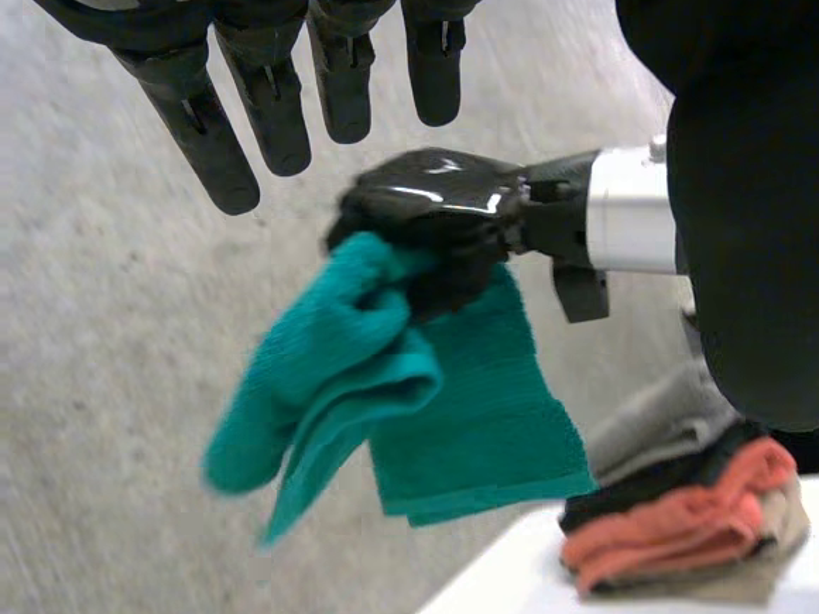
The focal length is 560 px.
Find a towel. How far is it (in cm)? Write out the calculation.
Position in the image: (672, 419)
Opposite edges: (634, 395), (673, 457)
Size in the image = √((673 − 634)² + (457 − 395)²) = 73 px
Physical size ≈ 7.8 cm
Depth = focal length × physical size / size in the image = 560 × 7.8 / 73 = 59.8 cm
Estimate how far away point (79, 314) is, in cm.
60.2
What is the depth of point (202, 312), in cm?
69.6
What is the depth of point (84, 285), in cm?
61.3
